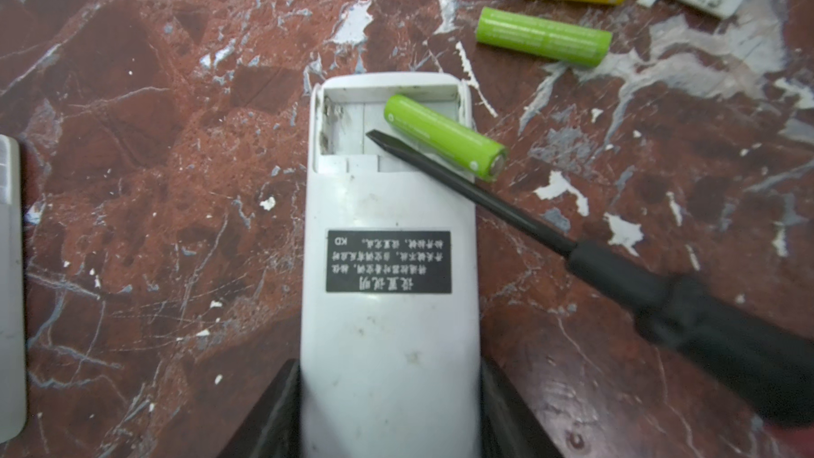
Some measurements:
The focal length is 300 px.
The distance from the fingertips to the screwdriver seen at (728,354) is 3 in.
